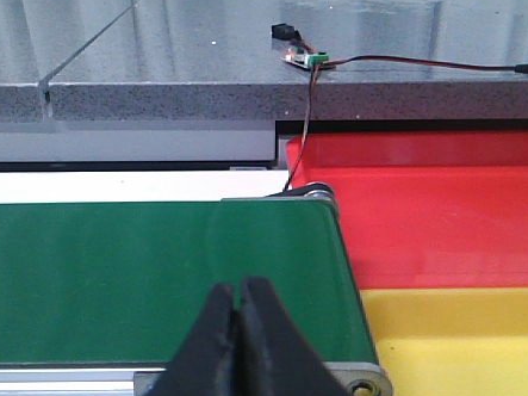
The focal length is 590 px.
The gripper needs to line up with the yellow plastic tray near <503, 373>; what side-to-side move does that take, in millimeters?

I'd say 153 mm right.

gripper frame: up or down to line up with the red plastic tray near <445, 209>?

Move the gripper down.

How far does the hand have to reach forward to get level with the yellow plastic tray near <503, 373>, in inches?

7.2 in or so.

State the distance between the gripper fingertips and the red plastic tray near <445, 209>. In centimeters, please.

My estimate: 44.6 cm.

